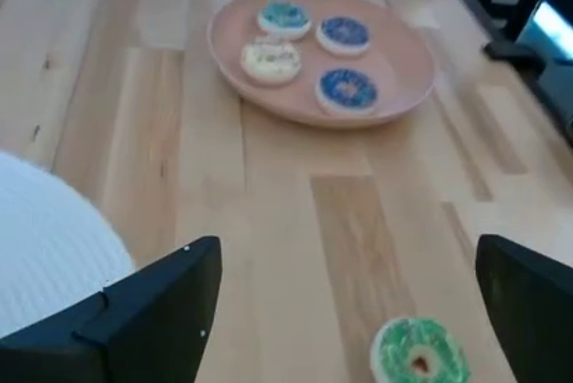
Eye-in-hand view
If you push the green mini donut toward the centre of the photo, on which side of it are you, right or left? Right.
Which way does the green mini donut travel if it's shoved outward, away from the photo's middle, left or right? Right.
